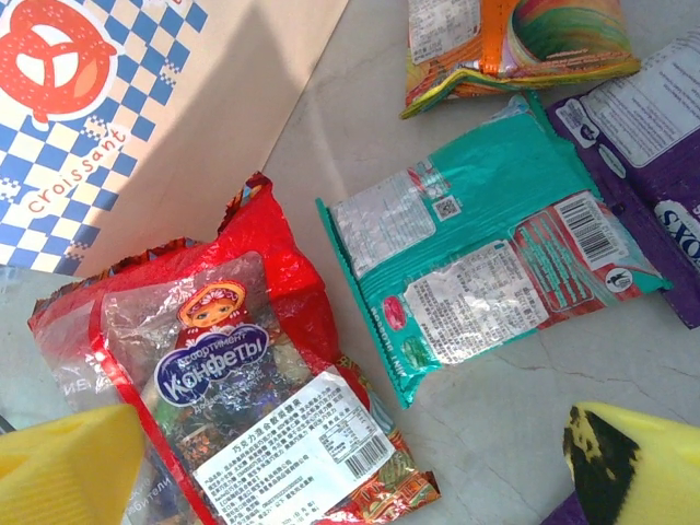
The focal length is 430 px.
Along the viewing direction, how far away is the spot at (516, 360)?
0.239 m
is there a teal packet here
Yes
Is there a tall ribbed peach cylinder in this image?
No
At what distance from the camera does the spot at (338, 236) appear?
0.266 m
